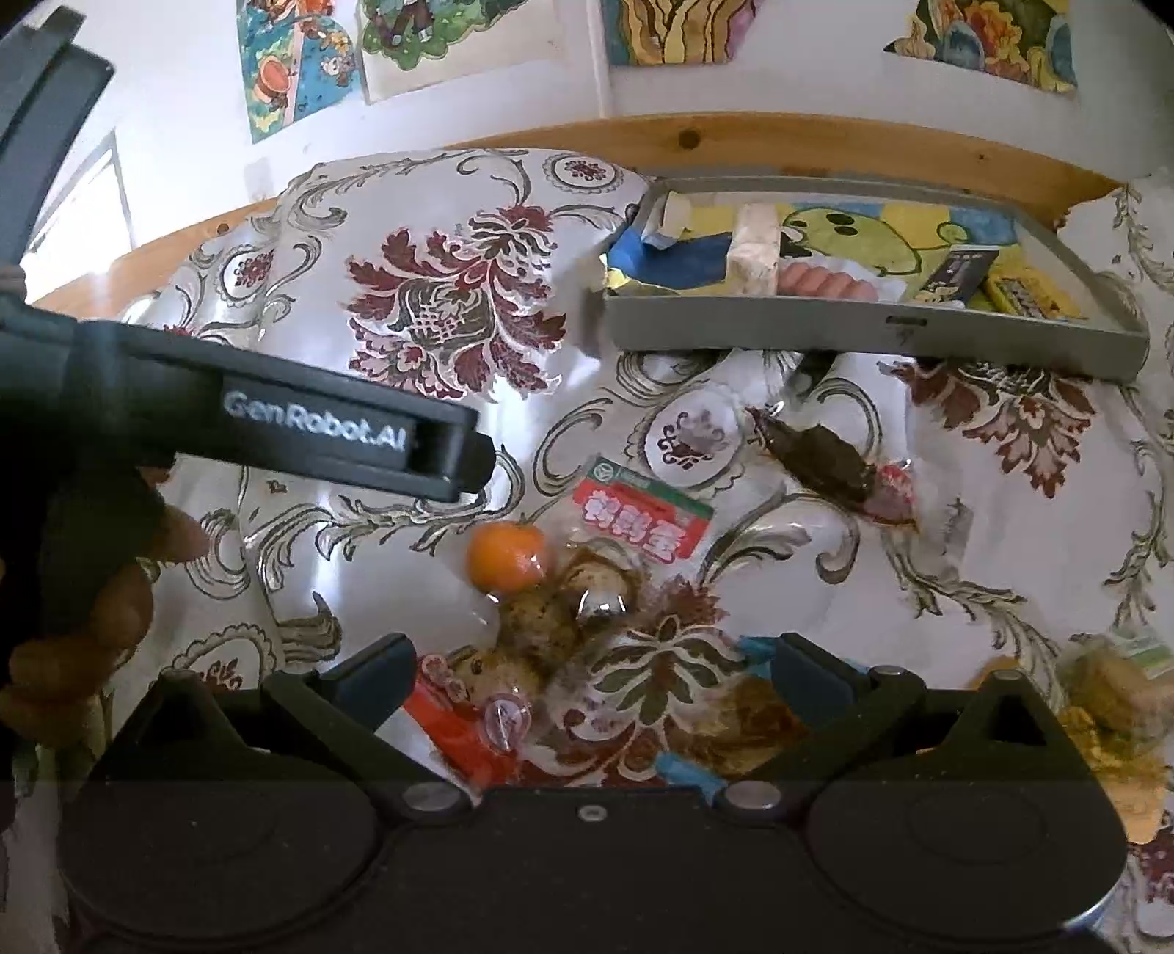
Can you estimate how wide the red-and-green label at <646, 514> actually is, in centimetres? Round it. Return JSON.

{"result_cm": 3}

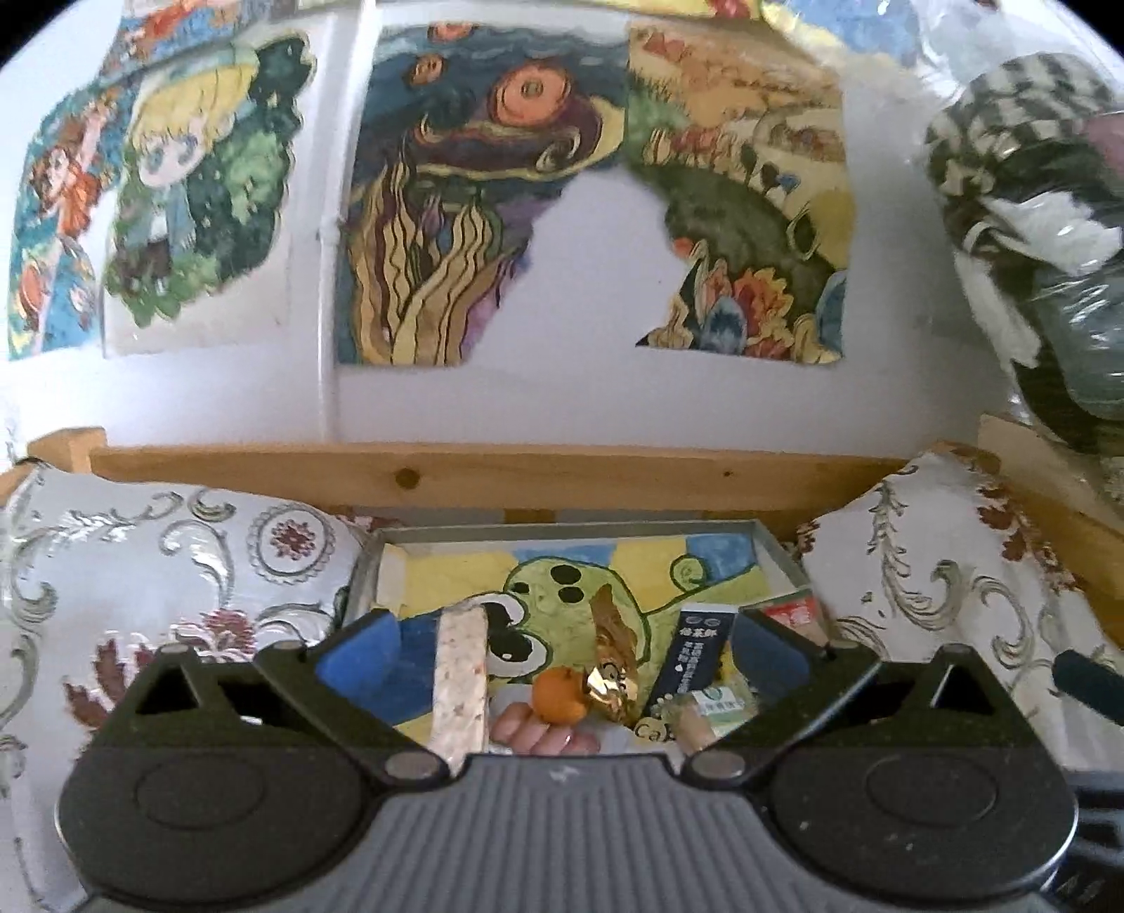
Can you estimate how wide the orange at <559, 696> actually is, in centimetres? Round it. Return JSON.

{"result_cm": 3}

